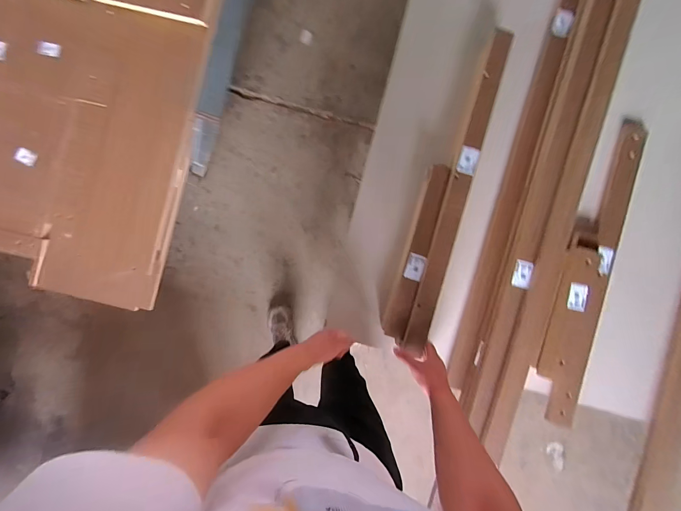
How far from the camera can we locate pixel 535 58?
79.4 centimetres

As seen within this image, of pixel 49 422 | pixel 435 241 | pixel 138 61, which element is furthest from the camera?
pixel 49 422

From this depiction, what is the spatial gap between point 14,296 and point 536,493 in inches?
102.96

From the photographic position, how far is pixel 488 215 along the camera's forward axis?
808 millimetres

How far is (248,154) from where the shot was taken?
1.43 meters

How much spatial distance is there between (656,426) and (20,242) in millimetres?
2045

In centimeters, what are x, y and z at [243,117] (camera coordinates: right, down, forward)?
(-44.5, -63.4, 139.7)

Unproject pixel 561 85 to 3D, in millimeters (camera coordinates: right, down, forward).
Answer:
(558, -429, 767)

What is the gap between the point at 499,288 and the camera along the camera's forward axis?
764 mm

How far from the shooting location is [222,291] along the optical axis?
56.79 inches

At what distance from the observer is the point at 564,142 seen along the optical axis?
74.0cm

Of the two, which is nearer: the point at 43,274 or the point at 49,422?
the point at 43,274

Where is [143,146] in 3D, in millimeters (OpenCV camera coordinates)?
(-619, -343, 957)

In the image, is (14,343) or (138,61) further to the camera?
(14,343)

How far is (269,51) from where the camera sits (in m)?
1.43

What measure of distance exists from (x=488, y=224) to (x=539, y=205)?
4.76 inches

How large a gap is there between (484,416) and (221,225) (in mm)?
1268

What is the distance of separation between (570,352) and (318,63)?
59.29 inches

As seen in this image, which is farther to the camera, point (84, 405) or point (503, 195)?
point (84, 405)

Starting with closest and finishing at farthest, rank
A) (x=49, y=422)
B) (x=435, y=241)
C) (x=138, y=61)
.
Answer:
1. (x=435, y=241)
2. (x=138, y=61)
3. (x=49, y=422)

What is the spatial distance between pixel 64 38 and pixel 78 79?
0.465 feet

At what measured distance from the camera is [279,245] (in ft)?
4.92

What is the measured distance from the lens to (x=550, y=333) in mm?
780
